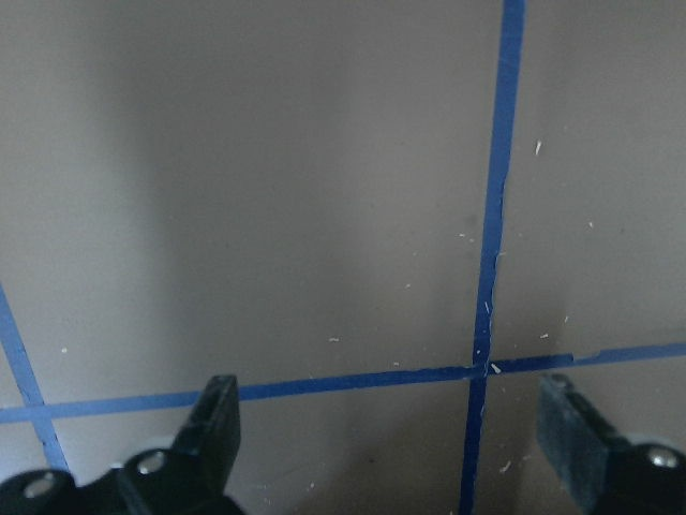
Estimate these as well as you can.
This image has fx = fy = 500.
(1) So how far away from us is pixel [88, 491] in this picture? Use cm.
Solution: 10 centimeters
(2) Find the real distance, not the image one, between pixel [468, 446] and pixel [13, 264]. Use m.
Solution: 0.26 meters
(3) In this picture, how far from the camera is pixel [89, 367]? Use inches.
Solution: 10 inches
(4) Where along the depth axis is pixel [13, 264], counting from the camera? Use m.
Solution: 0.23 meters
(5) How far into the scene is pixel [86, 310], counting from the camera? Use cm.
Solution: 24 centimeters
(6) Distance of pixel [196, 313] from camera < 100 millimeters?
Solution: No
